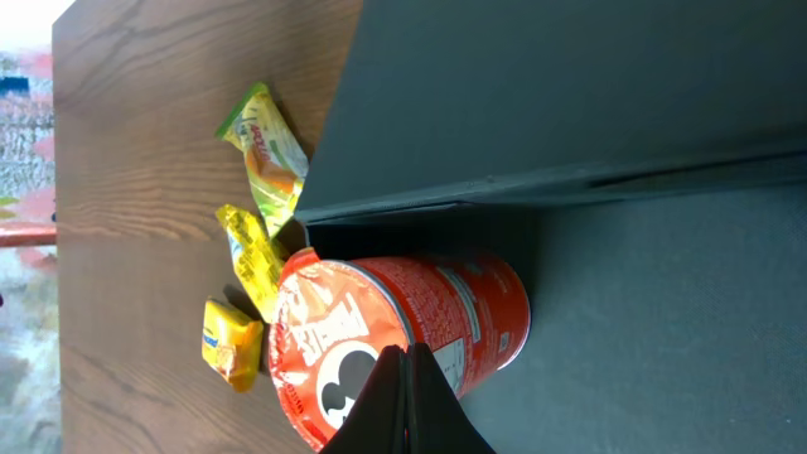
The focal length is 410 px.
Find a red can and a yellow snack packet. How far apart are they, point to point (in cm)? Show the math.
Red can: at (366, 304), depth: about 13.2 cm
Yellow snack packet: at (231, 334), depth: about 32.0 cm
Difference across the image: about 13.6 cm
Depth difference = 32.0 - 13.2 = 18.8 cm
Distance = sqrt(difference across the image^2 + depth difference^2) = sqrt(13.6^2 + 18.8^2) = 23.2 cm
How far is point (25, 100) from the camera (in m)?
0.822
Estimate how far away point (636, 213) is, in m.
0.172
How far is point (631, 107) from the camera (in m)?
0.108
